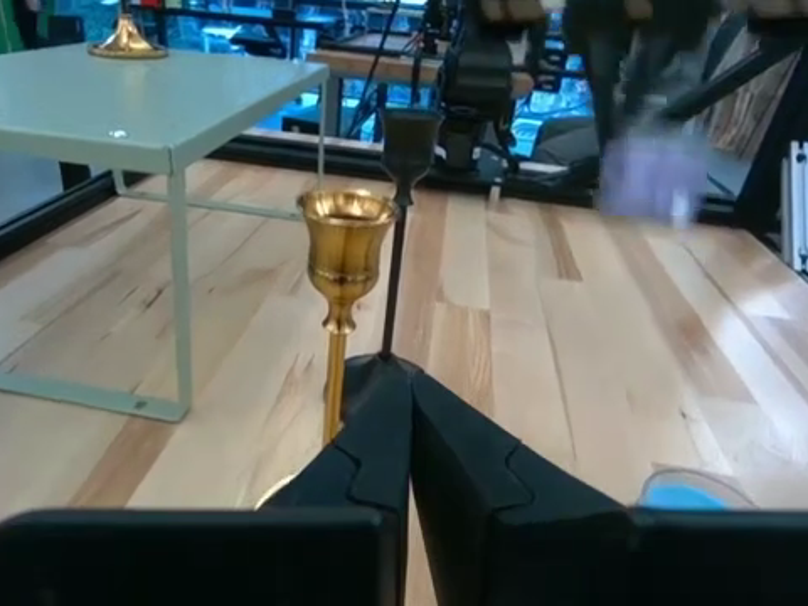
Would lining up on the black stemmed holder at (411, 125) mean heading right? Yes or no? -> Yes
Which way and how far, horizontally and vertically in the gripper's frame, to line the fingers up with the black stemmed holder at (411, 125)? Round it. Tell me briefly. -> Move 1 in to the right and 2 in up.
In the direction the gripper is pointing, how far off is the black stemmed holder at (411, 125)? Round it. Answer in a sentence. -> The fingertips would come level with the black stemmed holder at (411, 125) after a forward move of 7 in.
